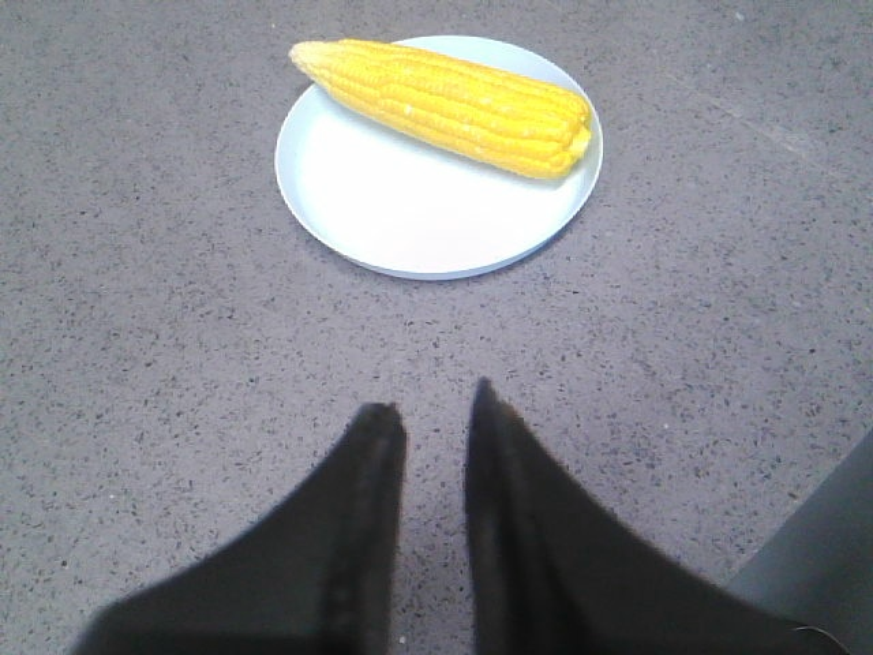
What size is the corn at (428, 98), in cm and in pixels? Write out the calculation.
Physical span ≈ 18.2 cm
Opposite edges: (293, 61), (587, 143)
Span in pixels = √((587 - 293)² + (143 - 61)²) = 305 px
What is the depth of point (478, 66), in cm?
36.6
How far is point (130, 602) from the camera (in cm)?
6.2
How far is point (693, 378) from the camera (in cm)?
30.8
